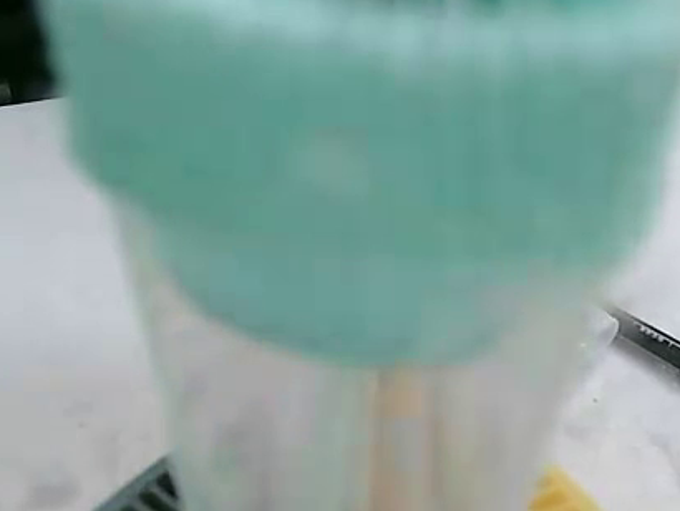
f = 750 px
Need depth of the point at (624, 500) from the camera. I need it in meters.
Approximately 0.238 meters.

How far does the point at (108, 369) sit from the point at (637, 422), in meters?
Around 0.195 meters.

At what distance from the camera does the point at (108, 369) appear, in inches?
It's roughly 11.3 inches from the lens.

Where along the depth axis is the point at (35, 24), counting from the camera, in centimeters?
Maybe 65.2 centimeters.

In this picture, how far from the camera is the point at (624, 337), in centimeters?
Around 29.1 centimeters.

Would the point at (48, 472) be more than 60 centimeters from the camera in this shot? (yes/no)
No.

